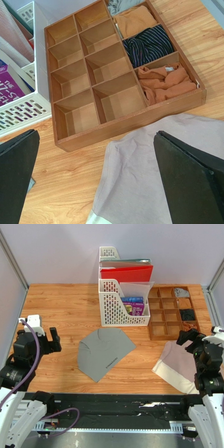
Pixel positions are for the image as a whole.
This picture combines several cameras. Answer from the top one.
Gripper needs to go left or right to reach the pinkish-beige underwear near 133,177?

Right

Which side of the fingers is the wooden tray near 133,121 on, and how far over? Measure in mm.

Right by 62 mm

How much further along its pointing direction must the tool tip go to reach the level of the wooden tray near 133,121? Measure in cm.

11.8 cm

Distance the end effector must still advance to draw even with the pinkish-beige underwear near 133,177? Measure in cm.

4.0 cm

